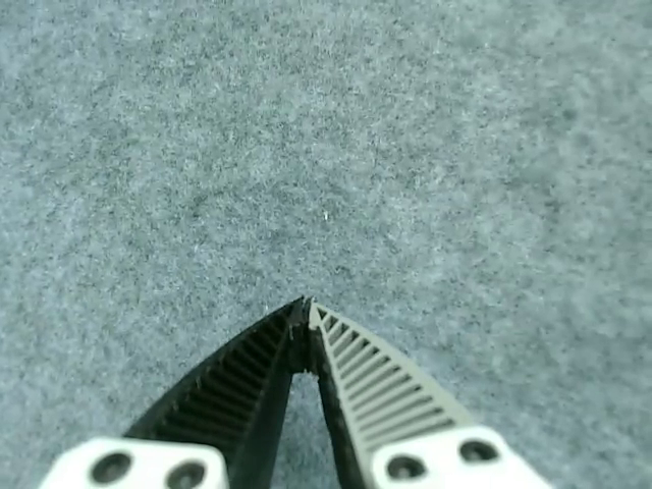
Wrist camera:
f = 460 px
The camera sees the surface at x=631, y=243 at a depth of 12.7 cm.
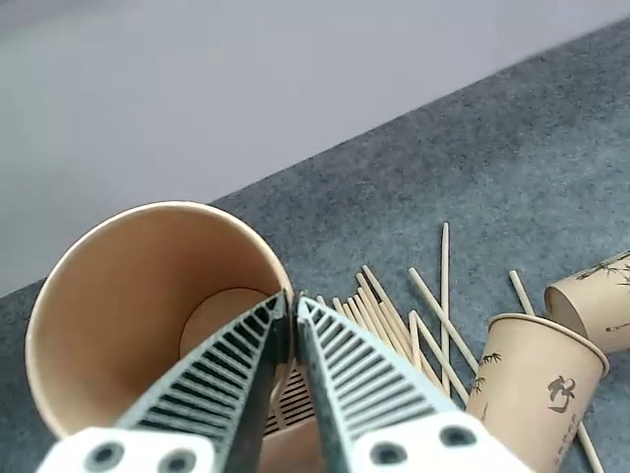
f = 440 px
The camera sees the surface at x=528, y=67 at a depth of 49.1 cm.
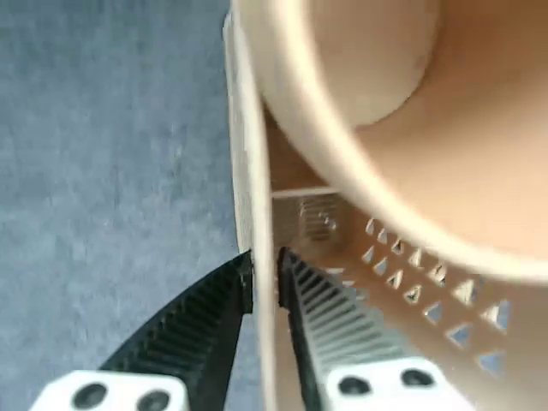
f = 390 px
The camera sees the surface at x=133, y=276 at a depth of 24.6 cm.
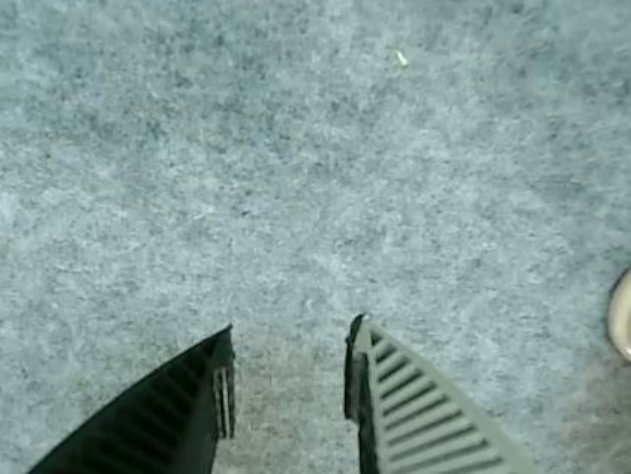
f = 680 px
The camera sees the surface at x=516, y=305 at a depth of 15.3 cm.
